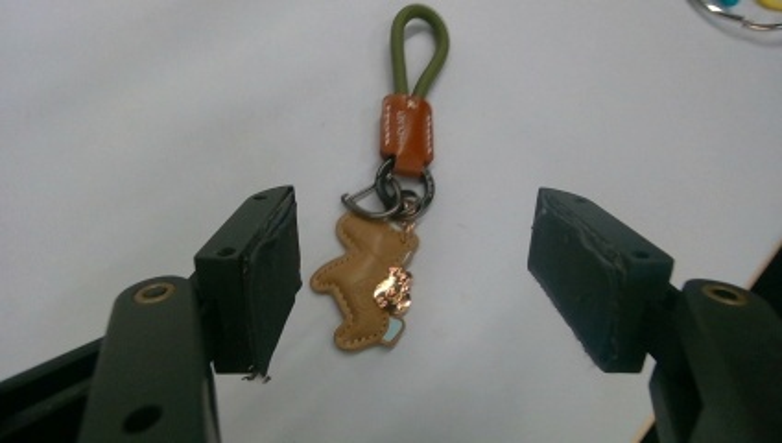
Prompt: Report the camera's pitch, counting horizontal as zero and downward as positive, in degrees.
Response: 66 deg

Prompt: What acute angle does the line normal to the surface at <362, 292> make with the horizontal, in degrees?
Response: 88 deg

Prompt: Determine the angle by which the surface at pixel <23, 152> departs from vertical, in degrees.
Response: 90 deg

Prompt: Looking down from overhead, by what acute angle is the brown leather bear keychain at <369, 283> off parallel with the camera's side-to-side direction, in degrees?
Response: 77 deg

